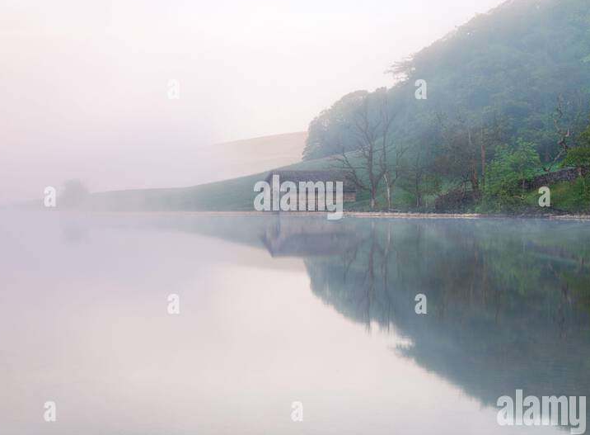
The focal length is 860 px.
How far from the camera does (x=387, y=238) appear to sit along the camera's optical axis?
5836cm

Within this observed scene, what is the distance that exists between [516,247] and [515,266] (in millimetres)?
12559

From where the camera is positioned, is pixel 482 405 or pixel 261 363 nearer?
pixel 482 405

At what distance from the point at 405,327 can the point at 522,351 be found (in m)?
3.79

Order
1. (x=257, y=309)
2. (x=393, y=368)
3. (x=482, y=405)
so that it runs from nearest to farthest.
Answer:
(x=482, y=405) → (x=393, y=368) → (x=257, y=309)

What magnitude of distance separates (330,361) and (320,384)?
1868 millimetres

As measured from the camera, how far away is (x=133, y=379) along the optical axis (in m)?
13.8

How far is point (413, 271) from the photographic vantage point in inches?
1250

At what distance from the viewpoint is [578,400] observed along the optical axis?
11713 mm

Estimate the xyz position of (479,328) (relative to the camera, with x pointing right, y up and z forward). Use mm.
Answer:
(3945, -2356, 18327)

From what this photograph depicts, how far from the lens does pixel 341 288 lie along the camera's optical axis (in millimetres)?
27201

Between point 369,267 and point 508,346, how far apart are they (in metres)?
18.4

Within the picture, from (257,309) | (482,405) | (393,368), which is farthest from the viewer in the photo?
(257,309)

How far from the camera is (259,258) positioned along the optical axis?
41.6 metres

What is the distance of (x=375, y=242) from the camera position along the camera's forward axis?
54.0 metres

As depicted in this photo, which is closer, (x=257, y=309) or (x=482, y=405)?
(x=482, y=405)

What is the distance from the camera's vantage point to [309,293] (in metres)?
26.3

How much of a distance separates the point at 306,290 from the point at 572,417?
16.7m

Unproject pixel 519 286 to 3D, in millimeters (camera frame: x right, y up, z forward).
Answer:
(6790, -2071, 26012)

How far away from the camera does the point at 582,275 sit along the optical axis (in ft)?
93.7

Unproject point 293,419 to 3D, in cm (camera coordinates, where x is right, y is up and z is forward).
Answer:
(-1, -259, 1102)

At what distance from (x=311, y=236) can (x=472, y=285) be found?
38.9m
